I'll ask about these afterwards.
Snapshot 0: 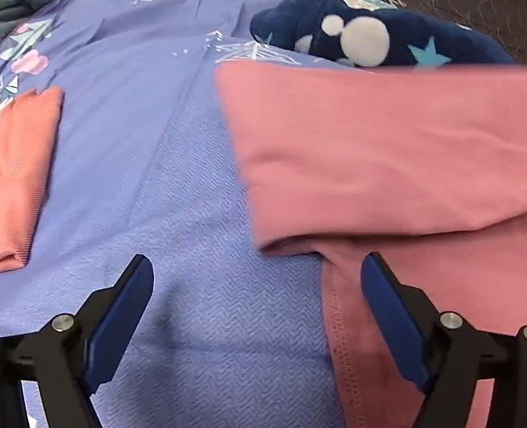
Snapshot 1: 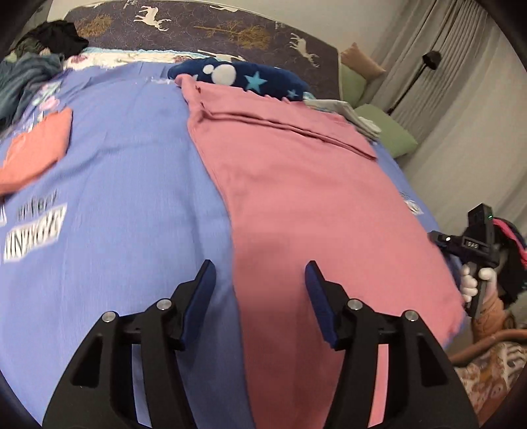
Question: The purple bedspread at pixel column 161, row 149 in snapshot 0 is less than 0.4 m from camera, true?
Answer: yes

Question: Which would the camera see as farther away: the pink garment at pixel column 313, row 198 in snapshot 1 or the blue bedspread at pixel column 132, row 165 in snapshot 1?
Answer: My answer is the pink garment.

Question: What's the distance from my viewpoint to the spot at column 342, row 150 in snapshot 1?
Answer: Roughly 0.341 m from the viewpoint.

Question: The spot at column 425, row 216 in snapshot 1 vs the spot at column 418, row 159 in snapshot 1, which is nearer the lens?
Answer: The spot at column 425, row 216 in snapshot 1, I think.

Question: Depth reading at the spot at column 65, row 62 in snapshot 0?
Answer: It's roughly 0.383 m from the lens.

